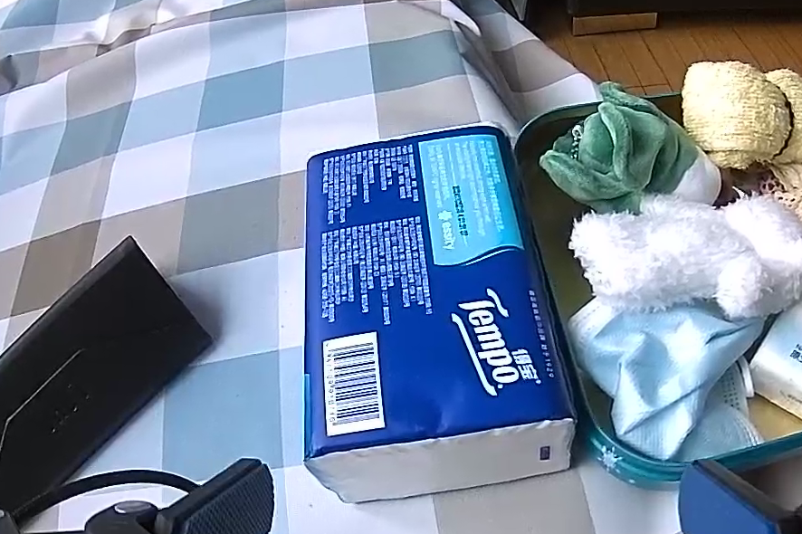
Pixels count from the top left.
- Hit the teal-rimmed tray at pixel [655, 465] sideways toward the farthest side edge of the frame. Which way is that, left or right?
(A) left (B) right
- (A) left
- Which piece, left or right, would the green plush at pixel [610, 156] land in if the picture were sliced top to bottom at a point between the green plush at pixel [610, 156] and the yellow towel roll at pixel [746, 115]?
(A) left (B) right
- (A) left
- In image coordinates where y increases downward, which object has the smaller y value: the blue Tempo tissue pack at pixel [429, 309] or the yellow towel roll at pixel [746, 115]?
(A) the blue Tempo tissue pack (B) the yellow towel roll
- (B) the yellow towel roll
